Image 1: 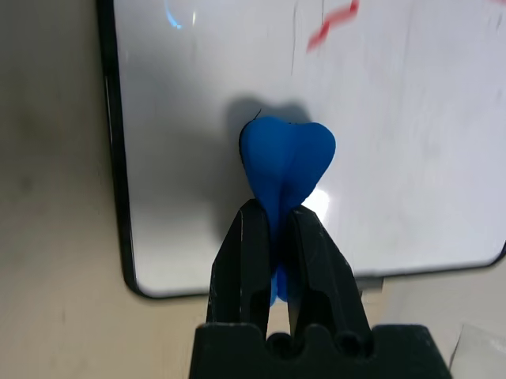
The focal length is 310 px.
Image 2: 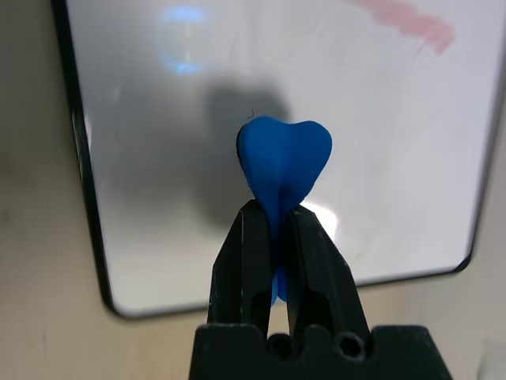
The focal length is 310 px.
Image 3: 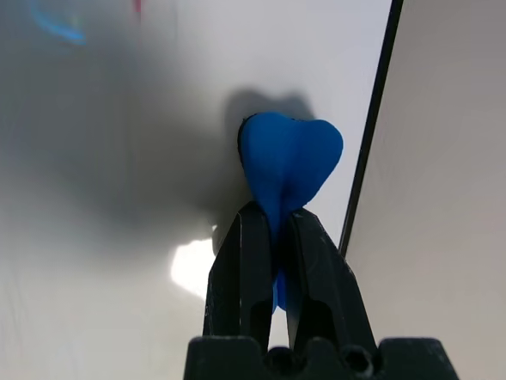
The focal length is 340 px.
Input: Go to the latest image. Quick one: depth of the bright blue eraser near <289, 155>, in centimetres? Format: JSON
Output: {"value_cm": 11.6}
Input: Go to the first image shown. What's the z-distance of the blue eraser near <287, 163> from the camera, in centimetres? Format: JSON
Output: {"value_cm": 11.1}
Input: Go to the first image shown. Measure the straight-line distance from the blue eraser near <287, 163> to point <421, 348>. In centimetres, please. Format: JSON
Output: {"value_cm": 6.8}
